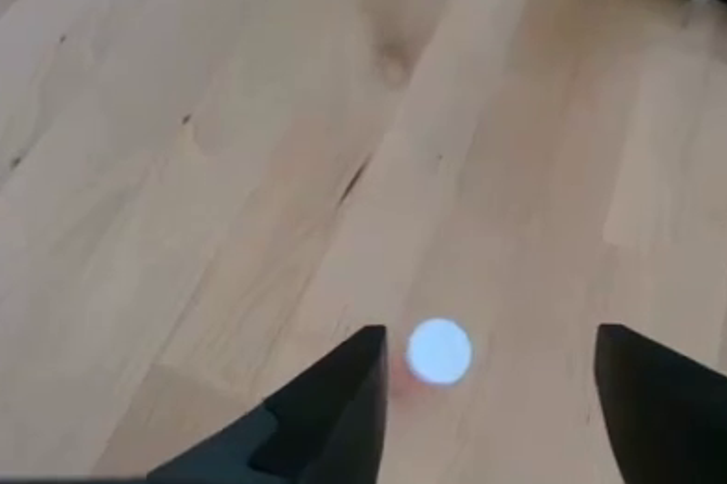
Grasp planning: width of the cap?
~1.1 inches.
How far is the cap from me, looking through this camera?
~9.5 inches.
